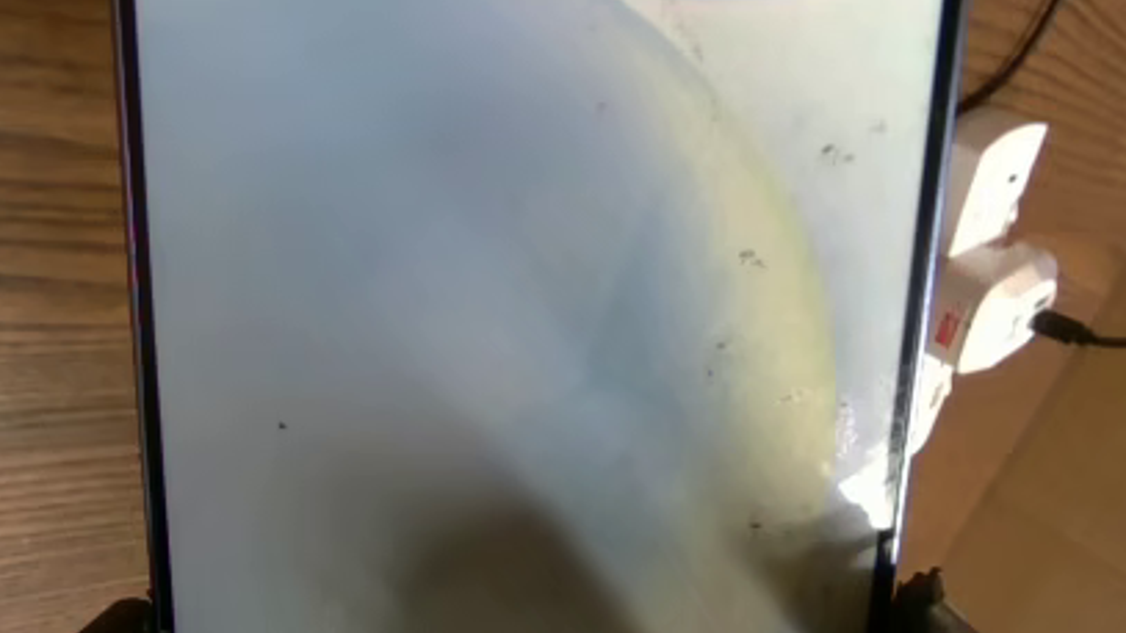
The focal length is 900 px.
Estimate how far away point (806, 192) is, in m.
0.08
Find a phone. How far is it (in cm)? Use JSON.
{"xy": [540, 70], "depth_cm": 7.7}
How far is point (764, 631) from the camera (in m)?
0.09
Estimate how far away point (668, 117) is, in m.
0.08
